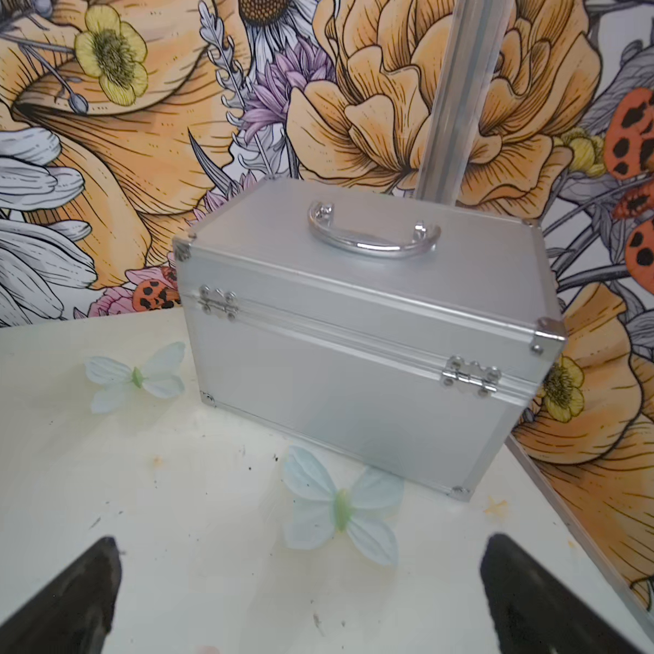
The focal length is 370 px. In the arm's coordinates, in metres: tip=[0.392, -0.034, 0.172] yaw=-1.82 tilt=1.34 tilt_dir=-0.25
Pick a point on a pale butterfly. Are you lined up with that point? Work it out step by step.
Pale butterfly: pixel (340, 509)
Where the gripper would land, going straight down: below the image
Gap right in the image ≈ 0.034 m
Gap up in the image ≈ 0.106 m
Image right, in the arm's axes = (cos(yaw), sin(yaw)) = (cos(-1.82), sin(-1.82)) = (-0.247, -0.969)
Image up, in the arm's axes = (-sin(yaw), cos(yaw)) = (0.969, -0.247)
Move = gap right × image right + gap up × image up = 0.034 × (-0.247, -0.969) + 0.106 × (0.969, -0.247) = (0.094, -0.059) m
New position = tip + move = (0.392, -0.034) + (0.094, -0.059) = (0.486, -0.093) m
Distance to move = √(0.094² + (-0.059)²) = 0.111 m
Lined up (within 0.02 m)? 0.111 ≥ 0.02, so no
